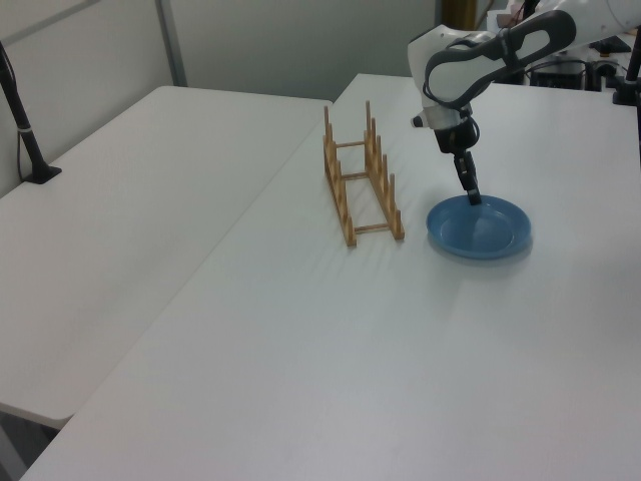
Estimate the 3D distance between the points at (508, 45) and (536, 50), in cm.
4.4
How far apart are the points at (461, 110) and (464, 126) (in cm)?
3.4
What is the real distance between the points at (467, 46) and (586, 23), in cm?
20.0
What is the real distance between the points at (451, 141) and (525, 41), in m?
0.281
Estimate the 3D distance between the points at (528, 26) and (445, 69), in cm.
14.6
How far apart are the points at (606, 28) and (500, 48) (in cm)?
15.4
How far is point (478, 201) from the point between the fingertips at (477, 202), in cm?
1.9
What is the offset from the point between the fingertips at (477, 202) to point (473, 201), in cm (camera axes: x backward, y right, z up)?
1.7, -1.3, 0.1
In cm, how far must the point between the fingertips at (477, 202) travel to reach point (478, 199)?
2.2
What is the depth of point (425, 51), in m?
1.130
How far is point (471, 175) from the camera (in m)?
1.193
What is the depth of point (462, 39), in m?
1.101
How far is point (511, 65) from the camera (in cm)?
97.5
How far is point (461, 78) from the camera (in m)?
1.019
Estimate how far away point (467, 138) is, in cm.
119.3
